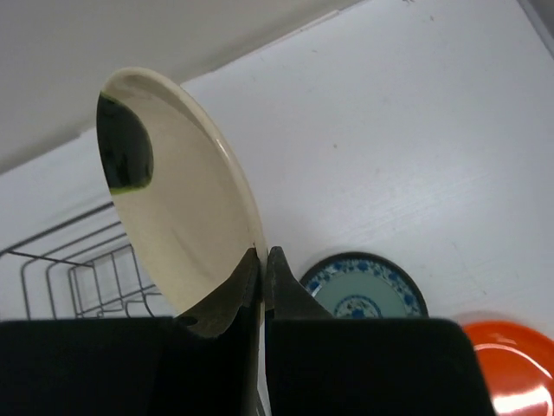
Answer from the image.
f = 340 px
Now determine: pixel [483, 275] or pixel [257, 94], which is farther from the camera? pixel [257, 94]
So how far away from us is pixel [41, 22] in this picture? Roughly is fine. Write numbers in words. three hundred forty-seven millimetres
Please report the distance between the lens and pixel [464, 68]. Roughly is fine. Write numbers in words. four hundred six millimetres
